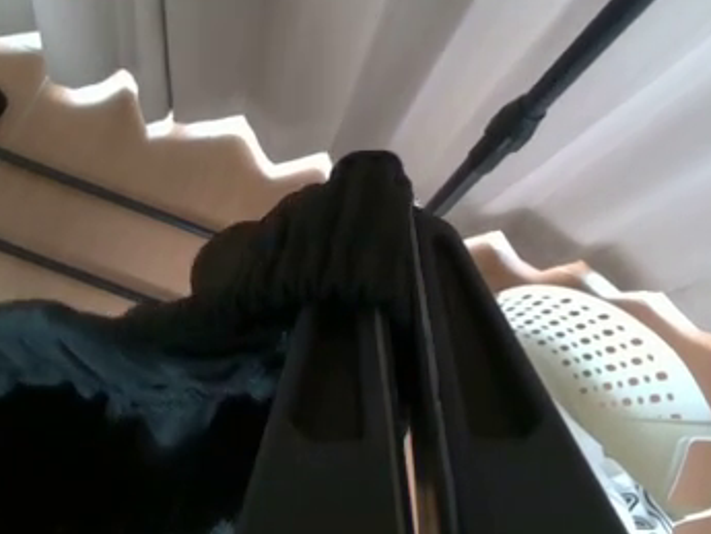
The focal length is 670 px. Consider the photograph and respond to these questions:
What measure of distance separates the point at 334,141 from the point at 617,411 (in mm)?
728

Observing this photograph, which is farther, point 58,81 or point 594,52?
point 58,81

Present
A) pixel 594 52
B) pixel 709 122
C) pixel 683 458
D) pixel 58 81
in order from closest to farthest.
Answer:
pixel 594 52 < pixel 709 122 < pixel 683 458 < pixel 58 81

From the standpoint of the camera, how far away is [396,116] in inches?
42.17

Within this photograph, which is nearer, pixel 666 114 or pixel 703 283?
pixel 666 114

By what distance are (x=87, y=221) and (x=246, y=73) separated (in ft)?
1.382

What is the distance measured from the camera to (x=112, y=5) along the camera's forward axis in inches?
42.62

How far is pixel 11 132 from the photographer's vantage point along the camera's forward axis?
1.270 m

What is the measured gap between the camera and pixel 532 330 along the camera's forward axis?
1298 mm

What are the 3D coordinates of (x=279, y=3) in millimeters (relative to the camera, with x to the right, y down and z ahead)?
(-107, -372, 935)

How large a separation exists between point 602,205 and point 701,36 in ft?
1.430

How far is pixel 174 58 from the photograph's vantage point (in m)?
1.071

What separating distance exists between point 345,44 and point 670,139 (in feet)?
1.594

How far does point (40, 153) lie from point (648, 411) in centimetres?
121.6

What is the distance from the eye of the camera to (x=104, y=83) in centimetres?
130.9

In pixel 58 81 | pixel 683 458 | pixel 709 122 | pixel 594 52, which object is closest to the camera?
pixel 594 52

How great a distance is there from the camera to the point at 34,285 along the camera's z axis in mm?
1201

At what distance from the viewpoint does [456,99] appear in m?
1.022

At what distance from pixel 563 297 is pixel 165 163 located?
2.620 feet

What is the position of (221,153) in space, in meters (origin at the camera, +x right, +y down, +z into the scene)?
(-0.275, -0.233, 1.369)

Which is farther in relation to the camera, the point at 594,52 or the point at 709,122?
the point at 709,122

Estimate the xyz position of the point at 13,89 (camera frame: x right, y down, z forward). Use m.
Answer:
(-0.677, -0.351, 1.297)

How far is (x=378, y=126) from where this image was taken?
1135 millimetres
